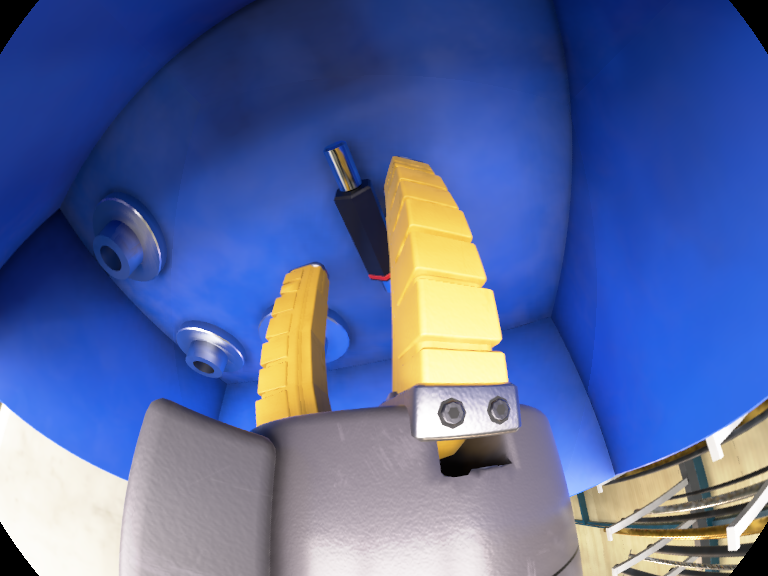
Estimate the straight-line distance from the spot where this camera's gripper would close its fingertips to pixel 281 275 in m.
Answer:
0.084

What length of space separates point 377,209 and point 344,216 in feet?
0.058

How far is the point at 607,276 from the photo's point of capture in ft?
0.415

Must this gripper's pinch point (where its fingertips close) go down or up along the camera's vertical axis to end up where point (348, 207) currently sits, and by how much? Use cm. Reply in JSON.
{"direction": "up", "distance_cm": 2.4}

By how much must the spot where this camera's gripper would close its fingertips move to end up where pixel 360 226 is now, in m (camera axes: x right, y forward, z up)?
(-0.011, -0.003, 0.016)

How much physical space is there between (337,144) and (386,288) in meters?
0.095

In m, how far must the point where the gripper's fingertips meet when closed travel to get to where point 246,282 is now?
0.112

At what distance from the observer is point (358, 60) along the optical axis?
95 millimetres

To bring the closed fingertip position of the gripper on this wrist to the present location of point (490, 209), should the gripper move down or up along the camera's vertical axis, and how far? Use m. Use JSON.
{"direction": "up", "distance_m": 0.033}

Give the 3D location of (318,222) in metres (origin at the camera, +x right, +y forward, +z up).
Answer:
(-0.039, 0.157, 0.039)

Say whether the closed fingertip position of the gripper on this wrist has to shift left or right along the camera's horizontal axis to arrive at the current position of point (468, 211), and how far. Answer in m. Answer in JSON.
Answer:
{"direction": "right", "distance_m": 0.053}

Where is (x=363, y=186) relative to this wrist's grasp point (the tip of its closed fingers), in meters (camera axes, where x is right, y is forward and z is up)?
(-0.009, -0.012, 0.035)

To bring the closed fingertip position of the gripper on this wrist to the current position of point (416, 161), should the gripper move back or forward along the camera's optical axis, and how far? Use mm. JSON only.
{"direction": "back", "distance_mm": 37}

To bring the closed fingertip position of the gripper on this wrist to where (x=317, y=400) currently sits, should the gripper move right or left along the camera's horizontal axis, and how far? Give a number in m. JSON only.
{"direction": "left", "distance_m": 0.022}

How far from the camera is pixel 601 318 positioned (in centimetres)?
14.1

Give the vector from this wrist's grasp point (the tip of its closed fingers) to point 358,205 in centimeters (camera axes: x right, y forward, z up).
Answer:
(-1.2, -1.1, 2.5)

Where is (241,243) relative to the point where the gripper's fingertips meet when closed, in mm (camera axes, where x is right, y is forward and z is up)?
(-94, 22, 14)

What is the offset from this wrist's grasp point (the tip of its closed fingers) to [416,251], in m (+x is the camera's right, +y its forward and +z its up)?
(0.008, -0.085, -0.008)

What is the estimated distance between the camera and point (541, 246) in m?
0.175

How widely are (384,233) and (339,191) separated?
0.033 m
